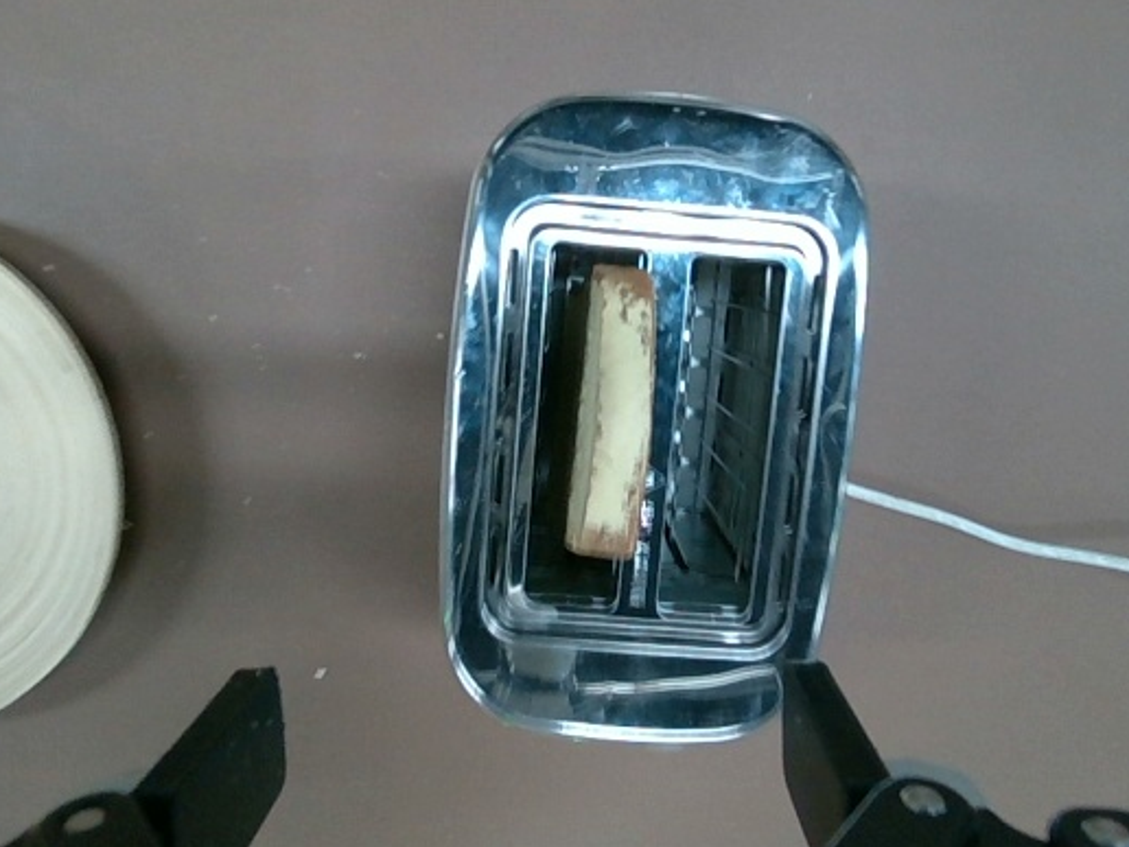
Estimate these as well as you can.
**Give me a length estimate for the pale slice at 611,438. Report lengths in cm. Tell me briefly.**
The actual length of the pale slice at 611,438 is close to 10 centimeters.

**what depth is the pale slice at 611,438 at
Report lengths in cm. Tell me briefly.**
The pale slice at 611,438 is at a depth of 27 centimeters.

